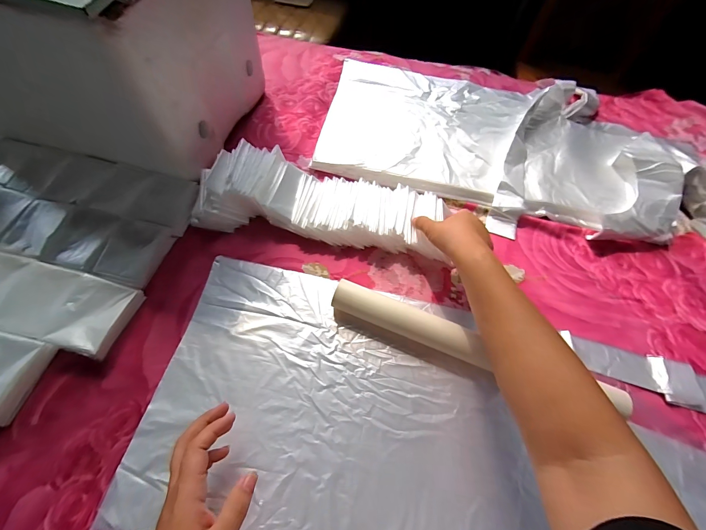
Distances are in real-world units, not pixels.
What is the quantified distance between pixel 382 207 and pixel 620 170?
43.5 centimetres

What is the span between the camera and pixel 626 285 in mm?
448

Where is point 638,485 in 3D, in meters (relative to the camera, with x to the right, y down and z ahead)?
(0.174, 0.134, 0.184)

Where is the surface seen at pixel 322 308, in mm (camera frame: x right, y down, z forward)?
(-42, 58, 407)

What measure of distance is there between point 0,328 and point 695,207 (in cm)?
100.2

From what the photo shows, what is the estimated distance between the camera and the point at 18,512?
0.297 m

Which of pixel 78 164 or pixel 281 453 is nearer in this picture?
pixel 281 453

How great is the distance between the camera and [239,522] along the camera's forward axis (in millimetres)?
235

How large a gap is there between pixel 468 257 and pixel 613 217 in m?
0.296

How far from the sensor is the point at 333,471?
0.326 m

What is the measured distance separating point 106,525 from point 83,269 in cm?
28.7

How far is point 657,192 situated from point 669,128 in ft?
0.827

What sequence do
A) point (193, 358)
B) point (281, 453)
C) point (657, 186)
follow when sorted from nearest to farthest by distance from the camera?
1. point (281, 453)
2. point (193, 358)
3. point (657, 186)

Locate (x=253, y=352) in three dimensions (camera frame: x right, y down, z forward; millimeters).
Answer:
(-124, 110, 378)

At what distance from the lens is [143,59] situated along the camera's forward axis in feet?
1.088

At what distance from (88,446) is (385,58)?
0.844 metres

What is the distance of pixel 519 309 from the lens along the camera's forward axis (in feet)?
0.919

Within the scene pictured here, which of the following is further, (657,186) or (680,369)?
(657,186)

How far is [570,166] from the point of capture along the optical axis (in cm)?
53.6

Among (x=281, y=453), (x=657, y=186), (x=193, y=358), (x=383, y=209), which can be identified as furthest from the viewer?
(x=657, y=186)

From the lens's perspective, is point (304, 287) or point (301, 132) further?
point (301, 132)

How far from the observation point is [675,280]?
0.453 m

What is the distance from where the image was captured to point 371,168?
1.624 feet
